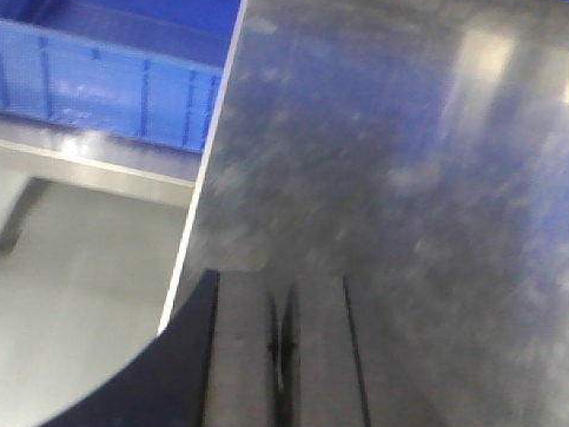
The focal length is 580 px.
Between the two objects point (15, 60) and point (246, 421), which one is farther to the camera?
point (15, 60)

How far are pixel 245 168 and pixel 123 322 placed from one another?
857mm

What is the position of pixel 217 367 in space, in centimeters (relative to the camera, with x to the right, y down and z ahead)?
(-1.0, 2.3, 8.9)

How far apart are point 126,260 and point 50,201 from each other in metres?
0.222

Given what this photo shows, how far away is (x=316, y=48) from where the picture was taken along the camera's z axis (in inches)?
16.63

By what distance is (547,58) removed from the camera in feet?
1.586

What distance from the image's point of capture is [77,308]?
110.3cm

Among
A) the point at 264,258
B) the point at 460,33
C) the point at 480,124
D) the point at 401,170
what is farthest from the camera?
the point at 460,33

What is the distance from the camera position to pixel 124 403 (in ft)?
0.251

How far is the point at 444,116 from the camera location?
40.3 centimetres

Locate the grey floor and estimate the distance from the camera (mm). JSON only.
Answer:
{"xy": [41, 332], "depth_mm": 1061}

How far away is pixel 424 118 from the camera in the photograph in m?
0.396

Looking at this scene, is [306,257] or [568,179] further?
[568,179]

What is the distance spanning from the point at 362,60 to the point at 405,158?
9.9cm

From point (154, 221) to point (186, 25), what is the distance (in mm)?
426

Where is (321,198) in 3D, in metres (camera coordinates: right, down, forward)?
(0.021, -0.008, 0.329)

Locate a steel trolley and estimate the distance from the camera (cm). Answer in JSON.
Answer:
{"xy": [53, 155], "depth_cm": 80.7}

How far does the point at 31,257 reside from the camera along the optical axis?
1.149m

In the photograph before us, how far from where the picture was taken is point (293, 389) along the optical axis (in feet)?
0.282
